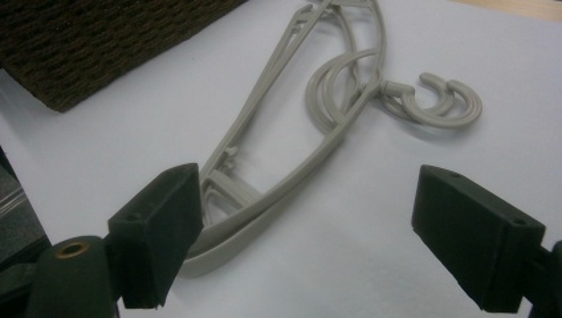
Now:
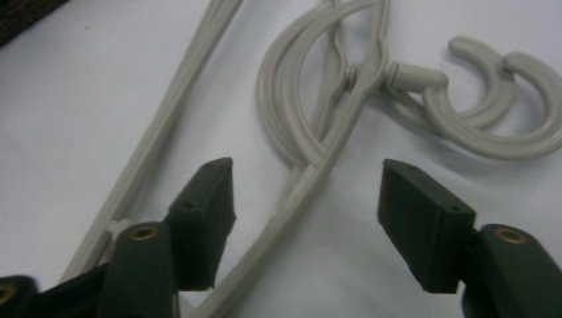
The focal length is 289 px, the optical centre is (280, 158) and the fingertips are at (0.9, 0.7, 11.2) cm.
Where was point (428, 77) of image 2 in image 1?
[404, 88]
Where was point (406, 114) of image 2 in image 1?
[393, 110]
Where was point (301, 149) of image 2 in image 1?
[332, 120]
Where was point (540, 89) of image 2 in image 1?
[465, 98]
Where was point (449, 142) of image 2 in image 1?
[418, 125]
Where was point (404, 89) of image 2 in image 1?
[391, 95]
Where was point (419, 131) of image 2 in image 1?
[401, 120]
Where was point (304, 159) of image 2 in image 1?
[334, 124]
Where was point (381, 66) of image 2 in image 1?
[378, 82]
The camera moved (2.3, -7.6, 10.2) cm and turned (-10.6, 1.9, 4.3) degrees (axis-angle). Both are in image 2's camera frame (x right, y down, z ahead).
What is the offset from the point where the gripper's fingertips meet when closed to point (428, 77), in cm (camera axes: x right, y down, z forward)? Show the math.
Match in image 1: (404, 88)
Lens distortion: small
Without the rotation = (404, 88) rotated by (10.6, -1.9, -4.3) degrees = (393, 20)
Shift in y = 20 - 77 = -57 px
Pixels from centre = 20 - 158 = -138 px
Depth = (focal length * move down - pixels from centre * move ahead) / shift = (289 * (-7.6) - (-138) * 10.2) / (-57) = (-2196.4 - (-1407.6)) / (-57) = -788.8 / (-57) = 13.8 cm
Right of the camera = (x - centre x) * depth / focal length = (428 - 280) * 13.8 / 289 = 7.1 cm
Down from the camera = (y - centre y) * depth / focal length = (77 - 158) * 13.8 / 289 = -3.9 cm
From the fingertips = (right, down, depth) - fingertips = (7.1, -3.9, 13.8) - (0.9, 0.7, 11.2) = (6.2, -4.6, 2.6) cm
Between the fingers? no
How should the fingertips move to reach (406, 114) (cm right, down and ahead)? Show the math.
Match in image 1: (393, 110)
Lens distortion: small
Without the rotation = (393, 110) rotated by (10.6, -1.9, -4.3) degrees = (382, 45)
Shift in y = 45 - 114 = -69 px
Pixels from centre = 45 - 158 = -113 px
Depth = (focal length * move down - pixels from centre * move ahead) / shift = (289 * (-7.6) - (-113) * 10.2) / (-69) = (-2196.4 - (-1152.6)) / (-69) = -1043.8 / (-69) = 15.1 cm
Right of the camera = (x - centre x) * depth / focal length = (406 - 280) * 15.1 / 289 = 6.6 cm
Down from the camera = (y - centre y) * depth / focal length = (114 - 158) * 15.1 / 289 = -2.3 cm
From the fingertips = (right, down, depth) - fingertips = (6.6, -2.3, 15.1) - (0.9, 0.7, 11.2) = (5.7, -3.0, 3.9) cm
Between the fingers? no
